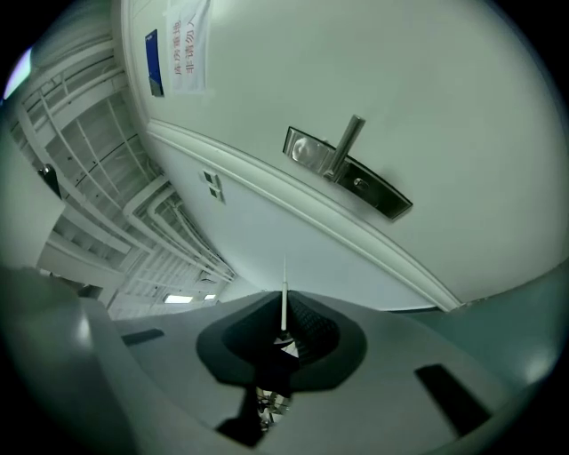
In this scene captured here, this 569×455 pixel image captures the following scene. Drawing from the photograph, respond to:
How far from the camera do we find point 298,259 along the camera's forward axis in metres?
0.762

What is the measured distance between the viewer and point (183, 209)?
1402mm

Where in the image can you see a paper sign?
(184, 44)

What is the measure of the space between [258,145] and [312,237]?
37.9 centimetres

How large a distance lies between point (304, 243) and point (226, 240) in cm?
103.5

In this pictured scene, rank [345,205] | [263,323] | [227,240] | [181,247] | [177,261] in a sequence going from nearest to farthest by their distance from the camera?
[263,323]
[345,205]
[227,240]
[181,247]
[177,261]

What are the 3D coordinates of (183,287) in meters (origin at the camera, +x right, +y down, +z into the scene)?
(-2.224, 1.325, 2.343)

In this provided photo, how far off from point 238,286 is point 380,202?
4470 mm

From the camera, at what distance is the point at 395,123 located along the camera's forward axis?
15.9 cm

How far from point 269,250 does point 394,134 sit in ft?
2.771

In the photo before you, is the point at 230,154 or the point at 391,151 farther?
the point at 230,154

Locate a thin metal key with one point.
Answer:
(285,292)

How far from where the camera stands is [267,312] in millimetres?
82

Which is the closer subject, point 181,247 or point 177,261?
point 181,247

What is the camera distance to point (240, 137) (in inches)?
13.02

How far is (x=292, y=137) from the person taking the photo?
0.870 ft

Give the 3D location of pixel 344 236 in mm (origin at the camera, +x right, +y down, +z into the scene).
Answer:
(184, 34, 411)

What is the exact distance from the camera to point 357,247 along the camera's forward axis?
415mm

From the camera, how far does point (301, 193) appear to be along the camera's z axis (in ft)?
1.261
